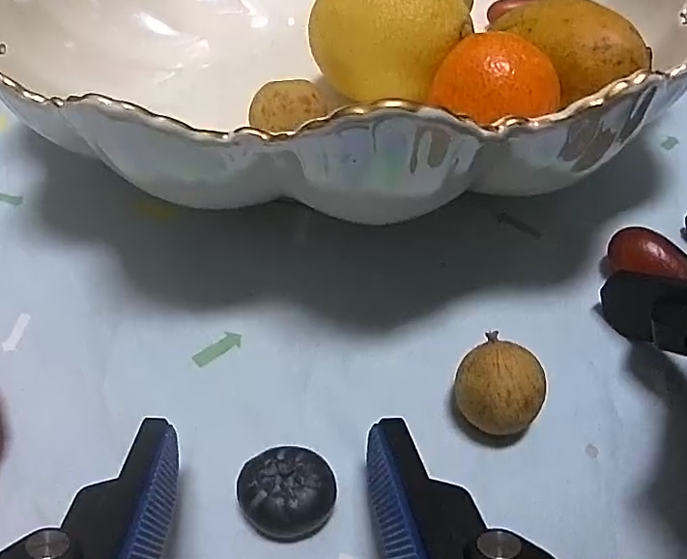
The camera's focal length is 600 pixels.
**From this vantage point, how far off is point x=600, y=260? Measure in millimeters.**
176 millimetres from the camera.

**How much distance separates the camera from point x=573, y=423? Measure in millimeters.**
Its depth is about 140 millimetres.

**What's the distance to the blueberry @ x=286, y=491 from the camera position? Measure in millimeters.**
About 120 millimetres.

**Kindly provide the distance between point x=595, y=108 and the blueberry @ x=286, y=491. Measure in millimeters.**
Just about 107 millimetres.

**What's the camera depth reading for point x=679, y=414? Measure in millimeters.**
Roughly 139 millimetres from the viewpoint.

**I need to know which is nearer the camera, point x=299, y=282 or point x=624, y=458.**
Point x=624, y=458, by the look of it.

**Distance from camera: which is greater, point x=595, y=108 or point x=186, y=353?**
Point x=186, y=353 is farther.

